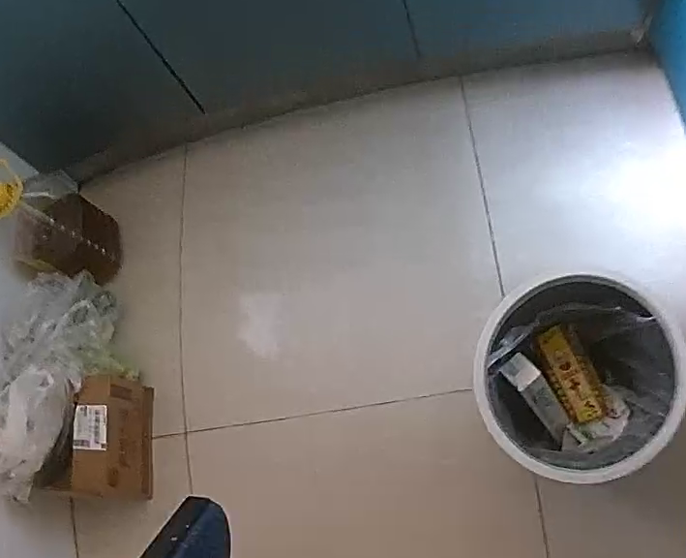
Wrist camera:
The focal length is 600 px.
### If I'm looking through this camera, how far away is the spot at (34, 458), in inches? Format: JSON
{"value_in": 29.9}

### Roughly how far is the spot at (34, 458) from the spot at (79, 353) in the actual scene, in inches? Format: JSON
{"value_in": 7.4}

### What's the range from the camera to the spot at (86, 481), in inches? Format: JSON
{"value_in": 31.8}

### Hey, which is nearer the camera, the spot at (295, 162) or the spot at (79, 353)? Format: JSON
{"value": "spot at (79, 353)"}

